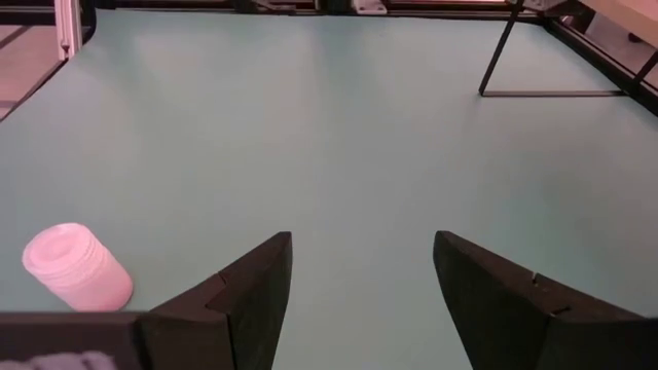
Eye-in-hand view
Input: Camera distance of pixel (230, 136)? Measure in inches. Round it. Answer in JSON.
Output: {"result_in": 13}
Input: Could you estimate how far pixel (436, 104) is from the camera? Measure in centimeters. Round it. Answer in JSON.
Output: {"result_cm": 39}
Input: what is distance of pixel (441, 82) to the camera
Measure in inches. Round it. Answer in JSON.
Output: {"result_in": 17}
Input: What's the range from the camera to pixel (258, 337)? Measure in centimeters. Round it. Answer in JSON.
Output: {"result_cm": 7}
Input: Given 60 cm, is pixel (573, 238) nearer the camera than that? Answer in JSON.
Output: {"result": true}
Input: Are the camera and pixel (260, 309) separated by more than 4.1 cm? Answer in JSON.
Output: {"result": true}
